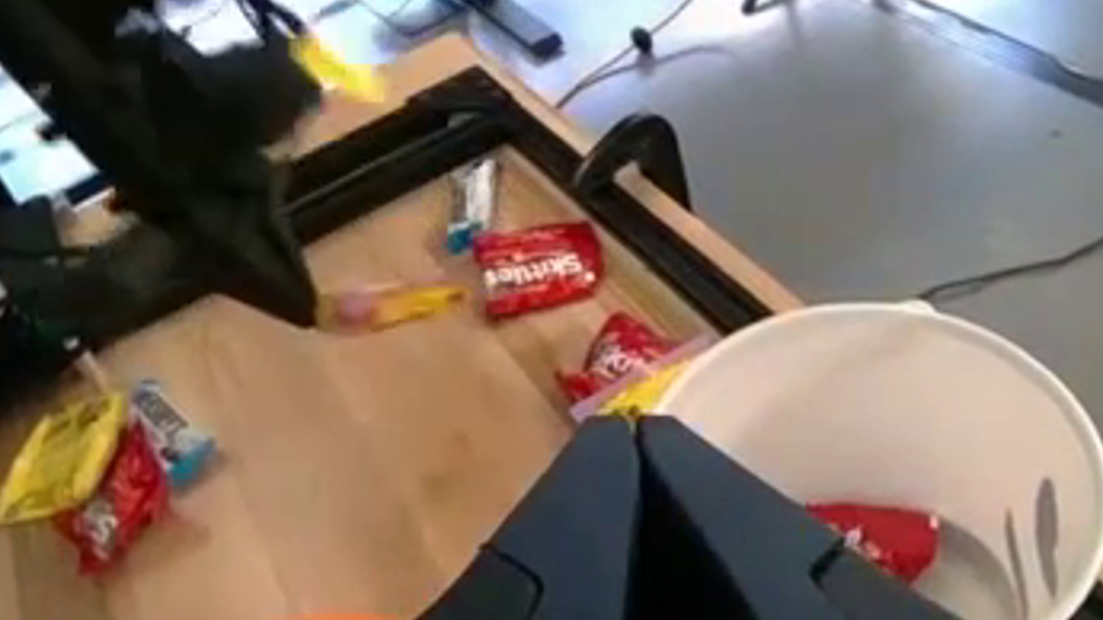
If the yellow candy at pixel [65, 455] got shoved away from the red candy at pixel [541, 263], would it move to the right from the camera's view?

no

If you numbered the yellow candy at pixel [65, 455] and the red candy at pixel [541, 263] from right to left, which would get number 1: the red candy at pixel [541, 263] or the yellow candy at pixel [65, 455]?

the red candy

